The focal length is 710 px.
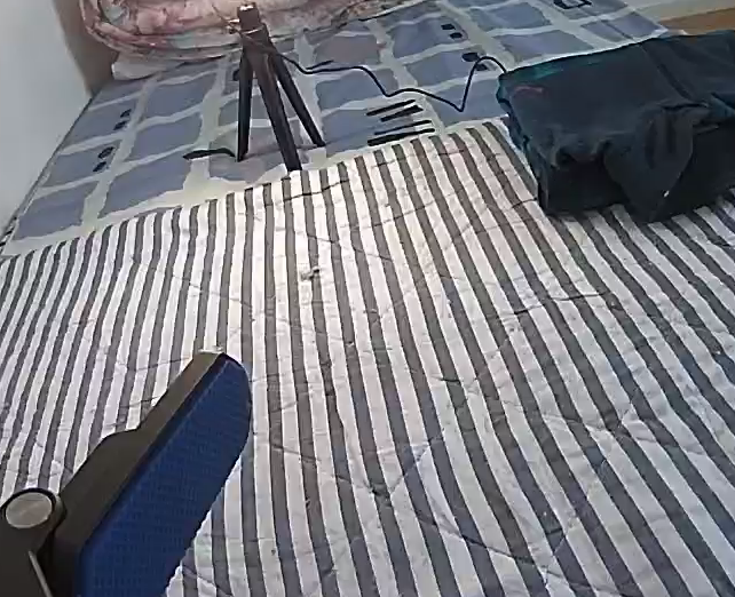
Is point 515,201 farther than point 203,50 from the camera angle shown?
No

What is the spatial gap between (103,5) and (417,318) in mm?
983

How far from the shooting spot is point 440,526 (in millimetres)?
398

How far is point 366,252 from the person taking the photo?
2.125ft

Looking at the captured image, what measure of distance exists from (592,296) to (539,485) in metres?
0.17

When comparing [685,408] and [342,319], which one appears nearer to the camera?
[685,408]

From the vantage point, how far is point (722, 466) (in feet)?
1.21

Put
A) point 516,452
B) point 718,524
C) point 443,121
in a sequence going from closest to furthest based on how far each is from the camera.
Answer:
point 718,524, point 516,452, point 443,121

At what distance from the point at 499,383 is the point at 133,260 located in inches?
16.84

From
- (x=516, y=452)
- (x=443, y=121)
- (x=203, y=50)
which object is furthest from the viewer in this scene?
(x=203, y=50)

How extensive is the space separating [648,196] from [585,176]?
6.4 cm

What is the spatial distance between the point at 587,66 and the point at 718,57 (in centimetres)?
13.9

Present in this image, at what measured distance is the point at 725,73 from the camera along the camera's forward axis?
607 mm

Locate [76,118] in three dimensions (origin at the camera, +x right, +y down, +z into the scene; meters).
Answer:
(-0.556, -0.302, 1.211)

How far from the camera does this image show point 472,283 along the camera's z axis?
57.1cm

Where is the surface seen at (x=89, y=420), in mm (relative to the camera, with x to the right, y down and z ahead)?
(-224, 103, 530)

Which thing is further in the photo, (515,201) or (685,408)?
(515,201)

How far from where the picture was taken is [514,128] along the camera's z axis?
0.70 metres

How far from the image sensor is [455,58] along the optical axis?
1021 millimetres

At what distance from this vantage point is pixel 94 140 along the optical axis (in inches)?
42.66

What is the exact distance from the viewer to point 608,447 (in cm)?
40.8

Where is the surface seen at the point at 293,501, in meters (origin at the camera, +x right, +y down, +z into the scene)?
(-0.051, 0.130, 0.438)

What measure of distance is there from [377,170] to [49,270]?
0.39 meters
